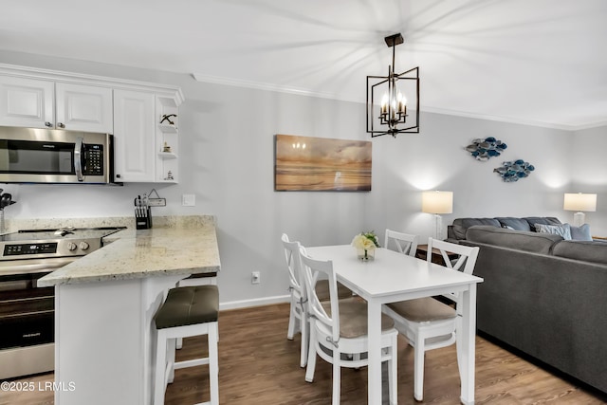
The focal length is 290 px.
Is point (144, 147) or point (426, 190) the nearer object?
point (144, 147)

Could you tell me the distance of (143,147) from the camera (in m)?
2.49

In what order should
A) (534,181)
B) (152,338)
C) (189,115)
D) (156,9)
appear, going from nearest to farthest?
(152,338)
(156,9)
(189,115)
(534,181)

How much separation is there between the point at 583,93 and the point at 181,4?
4.26 metres

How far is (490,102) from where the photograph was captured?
3666 mm

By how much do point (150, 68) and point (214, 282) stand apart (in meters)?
2.11

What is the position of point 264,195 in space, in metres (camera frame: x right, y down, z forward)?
(-0.43, -0.07, 3.15)

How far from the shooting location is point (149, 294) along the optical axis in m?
1.28

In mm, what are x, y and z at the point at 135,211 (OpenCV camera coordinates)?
(-1574, 80, 2715)

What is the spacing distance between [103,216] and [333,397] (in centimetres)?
243

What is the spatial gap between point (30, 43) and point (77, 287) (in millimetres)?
2335

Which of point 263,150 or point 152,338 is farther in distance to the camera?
point 263,150

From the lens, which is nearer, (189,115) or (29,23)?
(29,23)

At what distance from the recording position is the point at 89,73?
2.60 meters

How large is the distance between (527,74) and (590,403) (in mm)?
2704

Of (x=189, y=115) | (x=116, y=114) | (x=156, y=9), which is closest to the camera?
(x=156, y=9)

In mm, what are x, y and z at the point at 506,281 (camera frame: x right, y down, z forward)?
(1589, 615, 2268)

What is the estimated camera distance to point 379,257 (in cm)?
225

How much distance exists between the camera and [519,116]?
4281 mm

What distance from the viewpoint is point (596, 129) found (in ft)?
15.2

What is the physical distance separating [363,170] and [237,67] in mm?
1795

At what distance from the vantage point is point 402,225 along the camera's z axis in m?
3.79

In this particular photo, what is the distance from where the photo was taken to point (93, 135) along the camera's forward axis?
7.57 ft
